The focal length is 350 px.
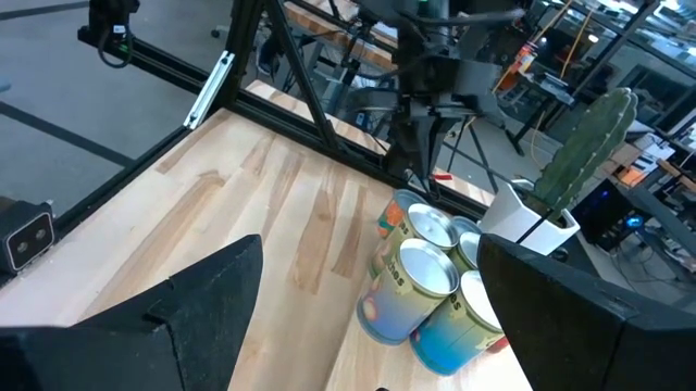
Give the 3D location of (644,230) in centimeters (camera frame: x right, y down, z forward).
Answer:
(266.6, 32.3, 312.1)

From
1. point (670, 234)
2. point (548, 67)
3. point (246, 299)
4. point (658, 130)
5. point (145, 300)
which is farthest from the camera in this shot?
point (548, 67)

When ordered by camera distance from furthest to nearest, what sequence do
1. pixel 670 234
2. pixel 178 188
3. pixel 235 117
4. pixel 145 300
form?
pixel 670 234 → pixel 235 117 → pixel 178 188 → pixel 145 300

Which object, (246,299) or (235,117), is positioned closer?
(246,299)

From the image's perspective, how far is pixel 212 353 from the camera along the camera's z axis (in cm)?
7.5

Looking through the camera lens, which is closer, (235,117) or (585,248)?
(235,117)

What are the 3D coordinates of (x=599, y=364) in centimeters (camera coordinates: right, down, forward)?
(4.6, 3.1, 6.3)

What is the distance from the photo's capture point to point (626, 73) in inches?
158.71

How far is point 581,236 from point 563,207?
3.24 meters

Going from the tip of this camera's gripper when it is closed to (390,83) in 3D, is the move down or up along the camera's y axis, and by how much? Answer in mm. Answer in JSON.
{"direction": "up", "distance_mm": 137}

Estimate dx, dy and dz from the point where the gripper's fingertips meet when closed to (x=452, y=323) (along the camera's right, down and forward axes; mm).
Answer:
(95, 107, 236)

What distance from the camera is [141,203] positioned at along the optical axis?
0.43 m

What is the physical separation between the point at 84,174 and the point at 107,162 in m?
0.12

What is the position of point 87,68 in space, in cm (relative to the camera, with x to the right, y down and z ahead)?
(-150.7, -73.6, 205.4)

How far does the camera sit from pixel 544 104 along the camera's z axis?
4296mm

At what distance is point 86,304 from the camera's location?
318 mm

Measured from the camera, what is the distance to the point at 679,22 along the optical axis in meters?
3.76

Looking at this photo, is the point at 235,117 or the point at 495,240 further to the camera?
the point at 235,117

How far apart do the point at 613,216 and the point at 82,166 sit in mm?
3863

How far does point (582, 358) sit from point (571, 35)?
497.4 centimetres

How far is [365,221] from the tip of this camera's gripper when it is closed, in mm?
485

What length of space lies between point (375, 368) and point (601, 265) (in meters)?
3.34

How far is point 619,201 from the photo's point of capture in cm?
311.6

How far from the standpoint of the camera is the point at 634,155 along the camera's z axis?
3.60m

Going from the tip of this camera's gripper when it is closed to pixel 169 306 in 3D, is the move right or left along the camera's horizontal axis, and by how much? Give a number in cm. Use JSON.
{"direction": "left", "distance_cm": 4.2}

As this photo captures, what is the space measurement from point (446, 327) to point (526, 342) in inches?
11.43

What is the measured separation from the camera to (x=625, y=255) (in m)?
3.25
